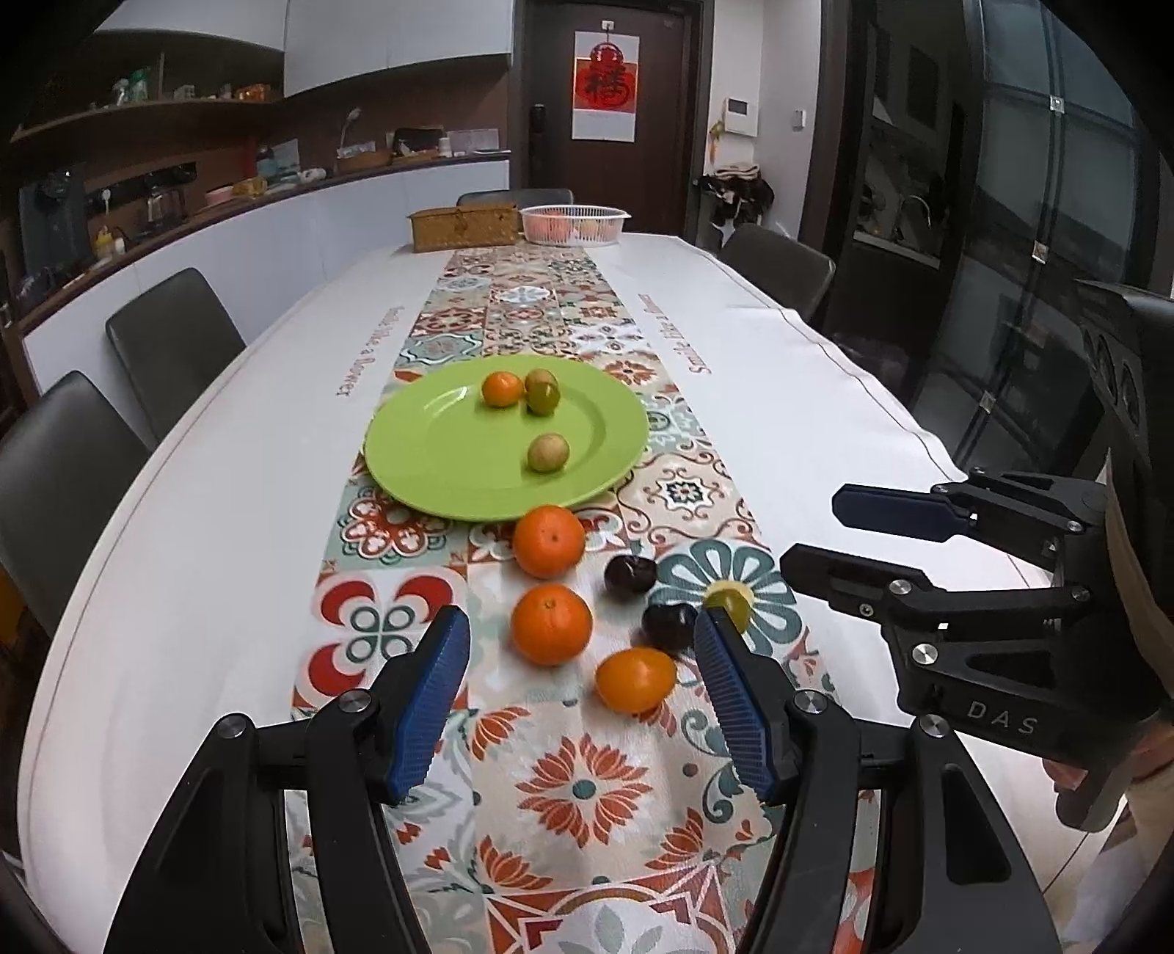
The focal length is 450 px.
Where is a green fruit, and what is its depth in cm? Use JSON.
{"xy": [544, 395], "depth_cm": 35.4}
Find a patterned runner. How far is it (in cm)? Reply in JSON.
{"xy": [560, 826], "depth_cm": 15.5}
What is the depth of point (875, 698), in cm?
19.4
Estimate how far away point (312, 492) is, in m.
0.300
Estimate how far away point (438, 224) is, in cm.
86.4
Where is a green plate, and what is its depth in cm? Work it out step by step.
Location: (450, 455)
Edge pixels: (364, 452), (647, 423)
Size in pixels = sqrt((647 - 364)^2 + (452 - 423)^2) = 284 px
Actual size ≈ 21.3 cm
Distance from the camera = focal length * actual size / size in pixels = 450 * 21.3 / 284 = 33.8 cm
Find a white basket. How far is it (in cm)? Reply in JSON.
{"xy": [564, 227], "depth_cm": 86.0}
